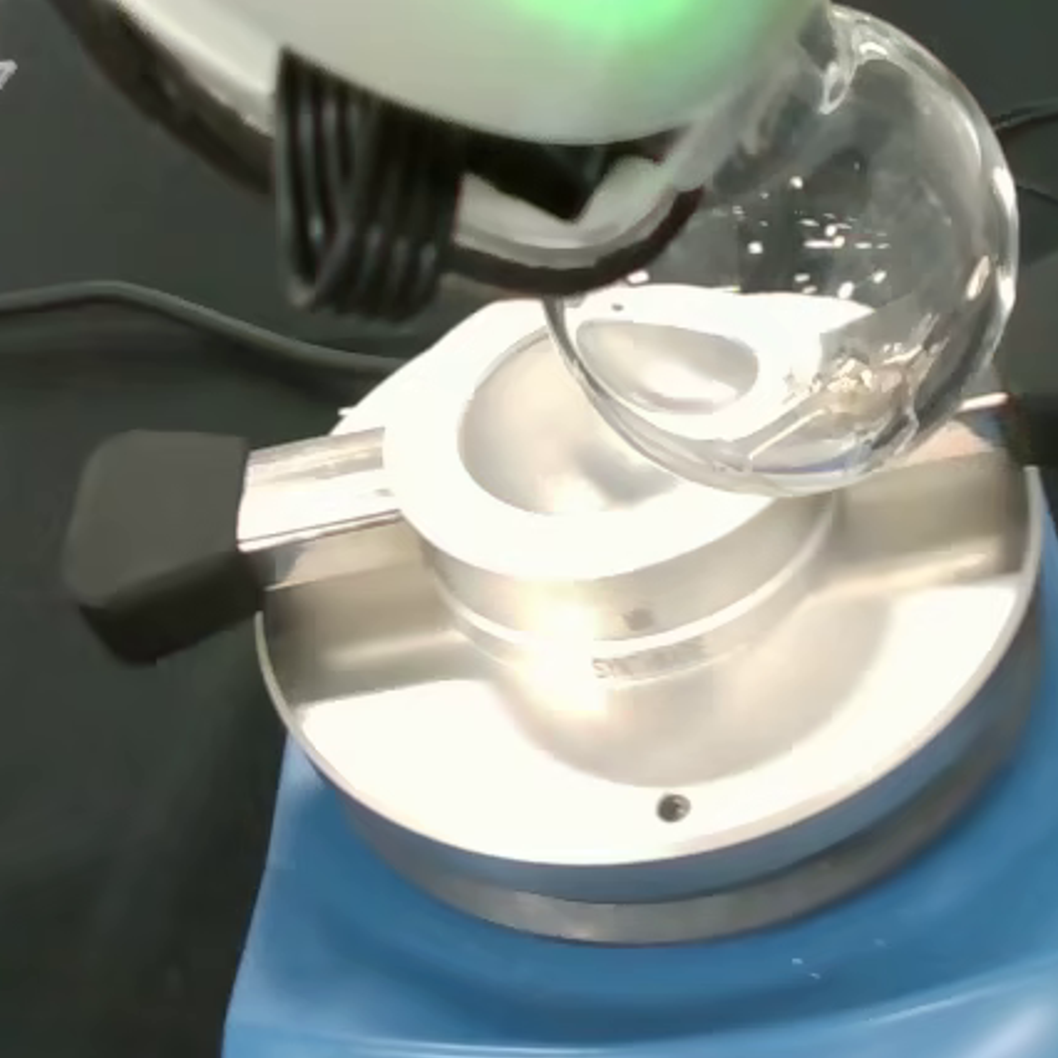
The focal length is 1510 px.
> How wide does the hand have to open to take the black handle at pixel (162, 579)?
about 1.1 inches
